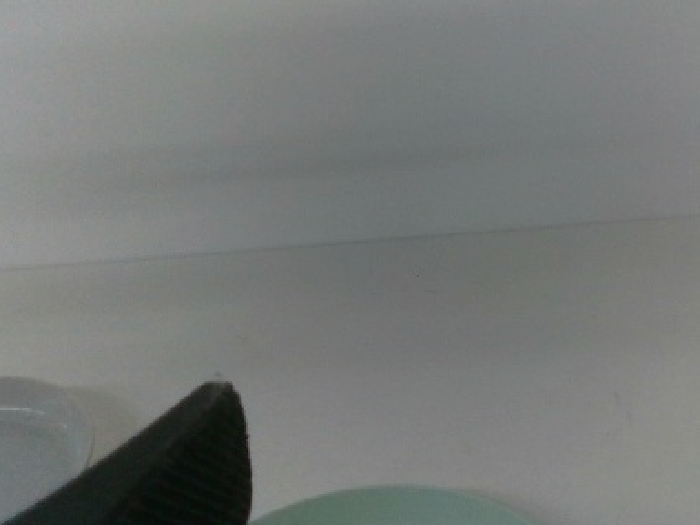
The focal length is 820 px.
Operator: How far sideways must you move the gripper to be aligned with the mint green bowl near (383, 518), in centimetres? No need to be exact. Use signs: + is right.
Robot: -4
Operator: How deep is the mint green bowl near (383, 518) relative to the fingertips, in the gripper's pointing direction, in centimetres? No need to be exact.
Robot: 19
